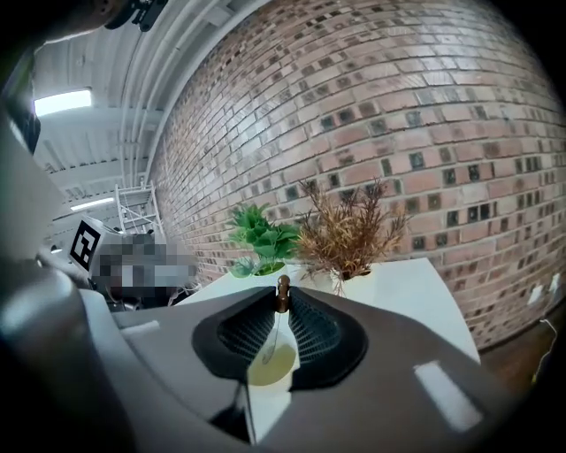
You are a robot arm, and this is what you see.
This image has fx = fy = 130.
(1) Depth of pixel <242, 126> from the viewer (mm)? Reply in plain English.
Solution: From the lens, pixel <242, 126> is about 508 mm away.
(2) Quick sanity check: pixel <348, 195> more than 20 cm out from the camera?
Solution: yes
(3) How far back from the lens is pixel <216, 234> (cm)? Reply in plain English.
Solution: The range from the camera to pixel <216, 234> is 80.4 cm.
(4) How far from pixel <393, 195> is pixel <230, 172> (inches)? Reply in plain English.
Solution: distance from pixel <230, 172> to pixel <393, 195> is roughly 26.4 in
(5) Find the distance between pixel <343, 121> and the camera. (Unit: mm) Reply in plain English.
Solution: Pixel <343, 121> appears at a camera distance of 324 mm.
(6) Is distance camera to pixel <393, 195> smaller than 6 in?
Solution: no
